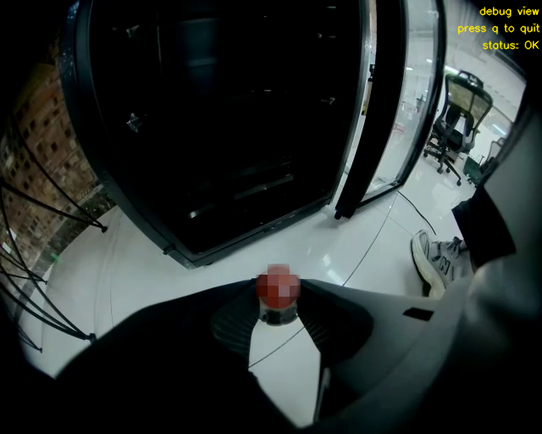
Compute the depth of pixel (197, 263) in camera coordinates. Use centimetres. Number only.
22.3

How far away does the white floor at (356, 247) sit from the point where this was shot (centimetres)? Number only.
28.9

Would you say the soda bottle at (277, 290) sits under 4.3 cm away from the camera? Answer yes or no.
no

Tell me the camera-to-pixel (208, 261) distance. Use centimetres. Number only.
23.9

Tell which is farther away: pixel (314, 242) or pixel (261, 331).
pixel (314, 242)

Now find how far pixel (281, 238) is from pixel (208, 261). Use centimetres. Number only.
17.3

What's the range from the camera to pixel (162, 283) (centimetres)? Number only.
23.8

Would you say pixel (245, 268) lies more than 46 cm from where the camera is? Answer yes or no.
no

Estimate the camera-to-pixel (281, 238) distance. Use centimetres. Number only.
30.8

